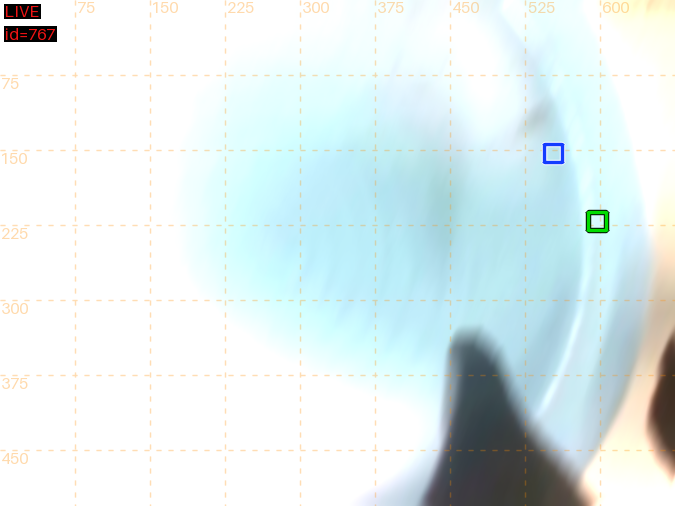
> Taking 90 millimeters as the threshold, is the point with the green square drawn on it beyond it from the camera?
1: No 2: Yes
2
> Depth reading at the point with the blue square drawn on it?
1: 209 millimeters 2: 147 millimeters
2
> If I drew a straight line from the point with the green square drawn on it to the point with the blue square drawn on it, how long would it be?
18 millimeters
